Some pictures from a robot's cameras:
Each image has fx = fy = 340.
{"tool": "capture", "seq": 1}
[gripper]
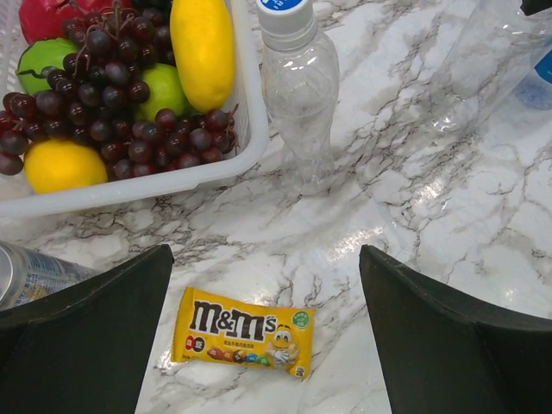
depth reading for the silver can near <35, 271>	22 centimetres
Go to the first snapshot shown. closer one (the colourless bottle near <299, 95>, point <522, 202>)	the colourless bottle near <299, 95>
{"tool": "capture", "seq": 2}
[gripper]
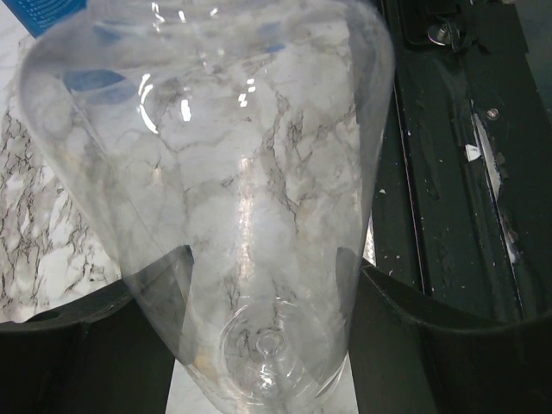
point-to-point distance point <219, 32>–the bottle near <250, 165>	15 centimetres
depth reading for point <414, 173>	29 centimetres
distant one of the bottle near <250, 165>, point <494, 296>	the bottle near <250, 165>
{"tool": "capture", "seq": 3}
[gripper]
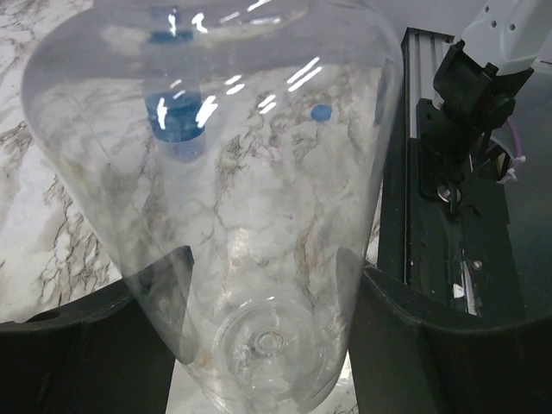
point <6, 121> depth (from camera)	44 centimetres
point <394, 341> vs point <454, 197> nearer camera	point <394, 341>
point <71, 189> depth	39 centimetres
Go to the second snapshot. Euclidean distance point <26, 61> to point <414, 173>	40 centimetres
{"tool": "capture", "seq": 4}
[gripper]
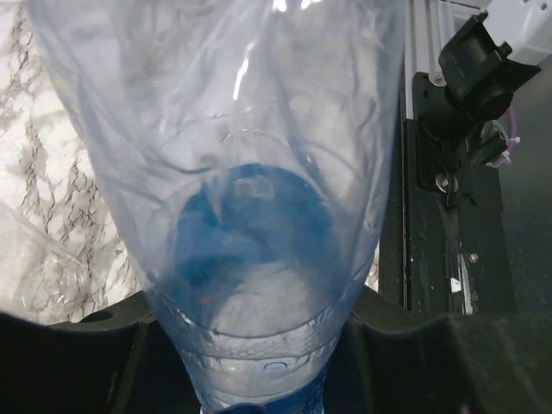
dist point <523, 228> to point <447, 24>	37 centimetres
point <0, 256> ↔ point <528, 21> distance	54 centimetres
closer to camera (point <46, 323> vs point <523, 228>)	point <46, 323>
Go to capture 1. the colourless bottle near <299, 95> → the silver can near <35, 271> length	21 centimetres
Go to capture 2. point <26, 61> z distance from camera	34 centimetres
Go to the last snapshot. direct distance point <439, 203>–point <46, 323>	45 centimetres
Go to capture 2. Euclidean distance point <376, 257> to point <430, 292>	5 centimetres
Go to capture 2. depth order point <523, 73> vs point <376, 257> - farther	point <523, 73>
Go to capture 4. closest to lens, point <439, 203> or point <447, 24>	point <439, 203>
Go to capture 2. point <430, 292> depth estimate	25 centimetres
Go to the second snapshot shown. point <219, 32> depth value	34 centimetres
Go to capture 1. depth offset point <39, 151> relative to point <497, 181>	-6 centimetres
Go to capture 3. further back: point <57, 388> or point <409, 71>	point <409, 71>
